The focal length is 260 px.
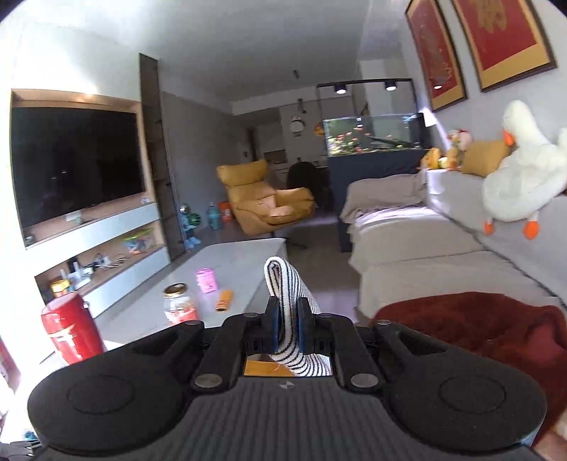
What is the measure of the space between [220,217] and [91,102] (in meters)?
2.80

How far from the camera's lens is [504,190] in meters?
0.72

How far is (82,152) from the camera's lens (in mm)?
1735

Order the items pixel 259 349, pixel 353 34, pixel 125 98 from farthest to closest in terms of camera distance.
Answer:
1. pixel 353 34
2. pixel 125 98
3. pixel 259 349

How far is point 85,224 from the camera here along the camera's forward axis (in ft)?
5.82

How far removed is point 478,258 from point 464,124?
1.08 m

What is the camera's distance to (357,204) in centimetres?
200.7

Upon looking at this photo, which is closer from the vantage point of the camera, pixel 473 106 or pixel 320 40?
pixel 473 106

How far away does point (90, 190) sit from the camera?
6.150ft

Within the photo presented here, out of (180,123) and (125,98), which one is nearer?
(125,98)

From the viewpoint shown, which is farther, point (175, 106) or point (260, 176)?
point (175, 106)

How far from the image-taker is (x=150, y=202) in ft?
8.54

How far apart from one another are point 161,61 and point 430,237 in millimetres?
3617

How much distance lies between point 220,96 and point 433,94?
13.880 ft

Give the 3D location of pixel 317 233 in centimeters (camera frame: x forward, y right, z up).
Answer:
(307.3, 36.2, 8.9)

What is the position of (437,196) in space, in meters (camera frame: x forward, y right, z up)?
(1.560, 1.019, 0.300)

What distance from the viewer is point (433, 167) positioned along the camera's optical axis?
179.7 centimetres

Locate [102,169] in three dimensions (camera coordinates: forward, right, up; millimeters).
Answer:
(1996, -1728, 677)

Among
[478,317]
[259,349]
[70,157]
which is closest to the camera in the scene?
[259,349]

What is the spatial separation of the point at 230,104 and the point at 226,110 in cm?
30.7

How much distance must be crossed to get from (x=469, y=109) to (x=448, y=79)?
1.066 ft

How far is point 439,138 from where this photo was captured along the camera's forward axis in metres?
1.82

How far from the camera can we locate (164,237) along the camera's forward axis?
9.149 feet
